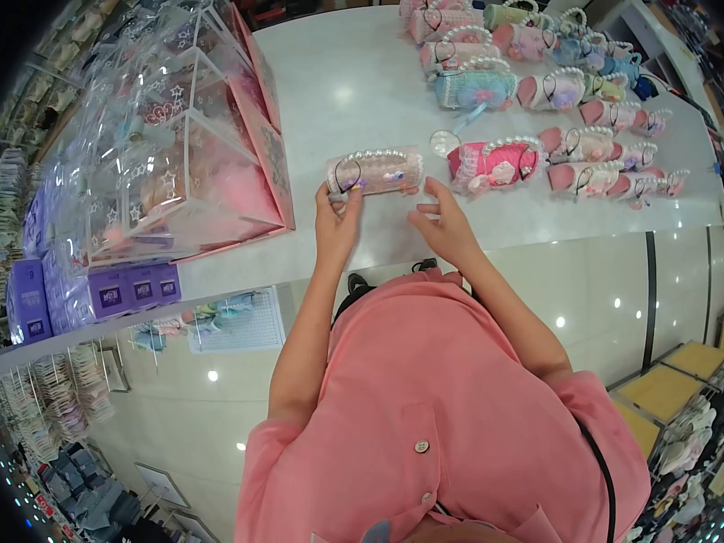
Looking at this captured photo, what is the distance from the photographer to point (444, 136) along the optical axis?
0.493 meters

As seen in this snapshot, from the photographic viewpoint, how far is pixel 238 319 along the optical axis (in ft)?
3.695

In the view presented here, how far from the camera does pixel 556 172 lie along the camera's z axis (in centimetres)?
44.8

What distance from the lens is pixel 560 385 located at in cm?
25.0

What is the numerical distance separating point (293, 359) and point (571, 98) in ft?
2.452

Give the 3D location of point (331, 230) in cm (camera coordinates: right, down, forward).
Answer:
(-4.6, -6.1, 41.4)

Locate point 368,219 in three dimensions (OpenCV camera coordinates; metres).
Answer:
(0.011, -0.094, 0.501)

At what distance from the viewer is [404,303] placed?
0.357m

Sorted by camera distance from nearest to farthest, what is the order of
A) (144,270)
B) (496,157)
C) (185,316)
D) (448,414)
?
(448,414), (496,157), (144,270), (185,316)

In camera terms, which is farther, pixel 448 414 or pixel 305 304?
pixel 305 304

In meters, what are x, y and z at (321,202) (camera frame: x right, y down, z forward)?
(-0.065, -0.109, 0.429)

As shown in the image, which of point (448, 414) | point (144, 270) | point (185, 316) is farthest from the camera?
point (185, 316)

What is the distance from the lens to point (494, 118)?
1.565ft

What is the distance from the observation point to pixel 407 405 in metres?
0.222

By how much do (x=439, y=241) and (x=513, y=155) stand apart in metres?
0.189

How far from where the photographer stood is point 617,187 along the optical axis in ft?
1.399

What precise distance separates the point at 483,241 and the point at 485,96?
11.41 inches

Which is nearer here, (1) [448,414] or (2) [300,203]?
(1) [448,414]

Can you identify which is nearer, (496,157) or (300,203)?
(496,157)

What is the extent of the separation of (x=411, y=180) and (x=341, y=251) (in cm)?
16.1

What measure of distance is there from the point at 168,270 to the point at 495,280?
0.630 m

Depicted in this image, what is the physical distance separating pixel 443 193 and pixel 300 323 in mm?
289

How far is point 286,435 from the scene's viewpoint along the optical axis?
262mm
